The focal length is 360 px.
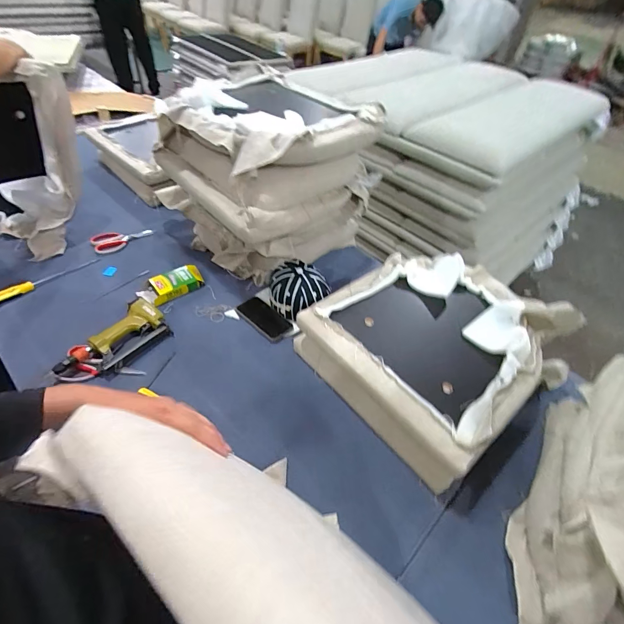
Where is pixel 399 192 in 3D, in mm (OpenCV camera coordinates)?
(379, -518, 1565)

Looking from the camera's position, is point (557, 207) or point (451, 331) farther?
point (557, 207)

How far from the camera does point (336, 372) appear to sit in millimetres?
850

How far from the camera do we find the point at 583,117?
1.531 meters

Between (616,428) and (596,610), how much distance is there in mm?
256

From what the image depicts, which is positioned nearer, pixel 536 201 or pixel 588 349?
pixel 536 201

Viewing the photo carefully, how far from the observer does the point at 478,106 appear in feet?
5.002

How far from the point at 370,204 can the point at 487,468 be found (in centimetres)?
124.9

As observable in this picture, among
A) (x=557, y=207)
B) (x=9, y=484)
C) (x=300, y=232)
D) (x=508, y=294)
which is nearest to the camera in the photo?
(x=9, y=484)

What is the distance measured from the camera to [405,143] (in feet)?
4.491

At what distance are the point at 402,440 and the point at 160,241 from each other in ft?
3.205

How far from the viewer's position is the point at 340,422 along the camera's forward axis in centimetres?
78.8

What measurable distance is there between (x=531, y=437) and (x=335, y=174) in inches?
30.78

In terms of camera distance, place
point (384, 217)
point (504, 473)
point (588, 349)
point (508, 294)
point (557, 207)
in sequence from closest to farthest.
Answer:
point (504, 473)
point (508, 294)
point (384, 217)
point (557, 207)
point (588, 349)

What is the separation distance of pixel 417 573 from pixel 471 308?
56.4cm

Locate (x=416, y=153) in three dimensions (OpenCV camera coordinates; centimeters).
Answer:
(39.9, -60.1, 136.6)

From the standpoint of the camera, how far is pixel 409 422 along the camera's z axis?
691mm

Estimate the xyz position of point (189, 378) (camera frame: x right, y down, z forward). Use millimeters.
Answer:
(-289, 157, 852)

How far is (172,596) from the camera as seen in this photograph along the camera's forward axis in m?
0.241

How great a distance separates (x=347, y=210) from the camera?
1.127 meters

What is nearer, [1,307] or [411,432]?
[411,432]

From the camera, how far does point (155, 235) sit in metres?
1.221

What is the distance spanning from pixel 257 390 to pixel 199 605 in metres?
0.616
